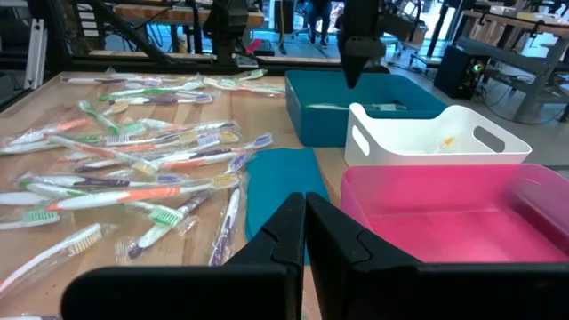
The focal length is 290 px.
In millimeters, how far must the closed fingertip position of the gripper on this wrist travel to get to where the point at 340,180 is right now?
289

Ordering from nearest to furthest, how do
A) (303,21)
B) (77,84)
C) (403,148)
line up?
1. (403,148)
2. (77,84)
3. (303,21)

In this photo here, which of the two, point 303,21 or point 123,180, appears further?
point 303,21

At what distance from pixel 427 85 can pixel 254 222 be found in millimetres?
3804

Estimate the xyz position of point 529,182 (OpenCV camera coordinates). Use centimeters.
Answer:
(29.2, 2.8, 33.9)

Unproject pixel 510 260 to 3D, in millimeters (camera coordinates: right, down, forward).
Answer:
(237, 106, 297)

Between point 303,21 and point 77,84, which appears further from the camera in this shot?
point 303,21

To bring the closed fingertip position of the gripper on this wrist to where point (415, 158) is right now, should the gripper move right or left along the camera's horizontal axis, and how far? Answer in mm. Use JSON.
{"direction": "right", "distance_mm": 129}

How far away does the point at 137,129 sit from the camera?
45.1cm

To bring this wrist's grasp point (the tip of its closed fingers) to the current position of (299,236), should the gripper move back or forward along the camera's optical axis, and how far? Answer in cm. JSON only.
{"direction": "back", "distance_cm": 3.8}

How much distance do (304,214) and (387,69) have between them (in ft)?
2.454

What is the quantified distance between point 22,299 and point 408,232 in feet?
1.174

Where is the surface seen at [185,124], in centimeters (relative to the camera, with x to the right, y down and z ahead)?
(-16.2, -5.6, 48.2)

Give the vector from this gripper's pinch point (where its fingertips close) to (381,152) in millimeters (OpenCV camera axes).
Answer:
(97, -25, 204)

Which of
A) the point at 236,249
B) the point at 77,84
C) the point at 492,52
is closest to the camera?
the point at 236,249

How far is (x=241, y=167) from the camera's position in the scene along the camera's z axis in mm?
398

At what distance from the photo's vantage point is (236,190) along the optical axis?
0.348 meters

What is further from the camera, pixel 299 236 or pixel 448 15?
pixel 448 15

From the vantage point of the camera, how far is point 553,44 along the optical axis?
285.9 cm

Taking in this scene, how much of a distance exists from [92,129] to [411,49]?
4.782 m

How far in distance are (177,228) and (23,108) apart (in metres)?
0.417

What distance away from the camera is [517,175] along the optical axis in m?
0.338

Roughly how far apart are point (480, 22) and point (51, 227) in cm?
428.0

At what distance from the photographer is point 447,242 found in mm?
313

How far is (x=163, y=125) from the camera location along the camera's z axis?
46.7cm

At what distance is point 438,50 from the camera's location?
410.3 cm

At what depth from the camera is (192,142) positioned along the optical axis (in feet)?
1.425
